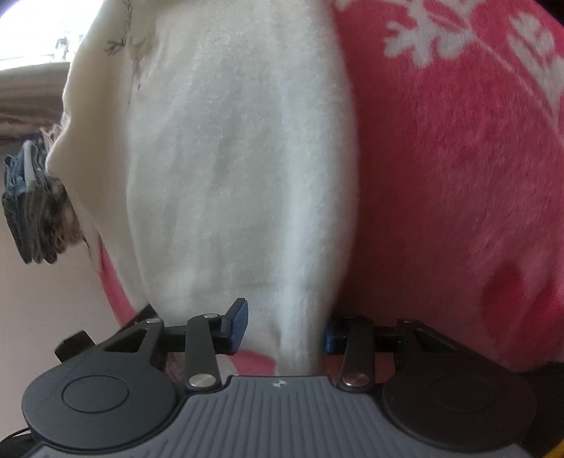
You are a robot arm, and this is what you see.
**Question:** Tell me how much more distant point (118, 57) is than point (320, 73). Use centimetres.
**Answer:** 14.5

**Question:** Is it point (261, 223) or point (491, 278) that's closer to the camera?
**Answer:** point (491, 278)

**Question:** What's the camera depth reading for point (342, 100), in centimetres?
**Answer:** 10.5

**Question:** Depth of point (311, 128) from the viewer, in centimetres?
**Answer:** 10.3

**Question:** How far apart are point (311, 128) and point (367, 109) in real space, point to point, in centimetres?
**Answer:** 3.3

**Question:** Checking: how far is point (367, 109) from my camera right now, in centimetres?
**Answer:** 10.9

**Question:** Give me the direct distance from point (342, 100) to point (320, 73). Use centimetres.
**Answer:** 1.6

